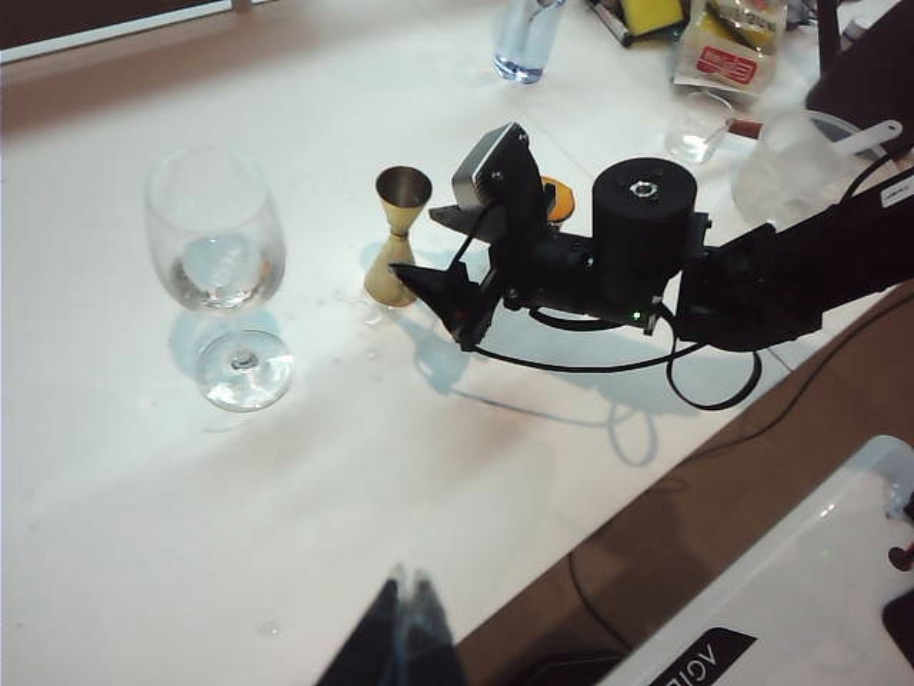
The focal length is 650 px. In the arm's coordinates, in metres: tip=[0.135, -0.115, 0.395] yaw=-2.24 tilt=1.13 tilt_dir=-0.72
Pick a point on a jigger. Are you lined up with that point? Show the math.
Jigger: at (404, 189)
Where the gripper would land if lowered vertically: below the picture
Error right in the picture ≈ -0.018 m
Error up in the picture ≈ 0.362 m
Picture right, in the arm's axes = (cos(yaw), sin(yaw)) = (cos(-2.24), sin(-2.24)) = (-0.620, -0.784)
Picture up, in the arm's axes = (-sin(yaw), cos(yaw)) = (0.784, -0.620)
Move = error right · picture right + error up · picture up = -0.018 · (-0.620, -0.784) + 0.362 · (0.784, -0.620) = (0.295, -0.210) m
Target = tip + move = (0.135, -0.115) + (0.295, -0.210) = (0.430, -0.325) m
Length of the move = √(0.295² + (-0.210)²) = 0.362 m
Lined up (within 0.02 m)? 0.362 ≥ 0.02, so no
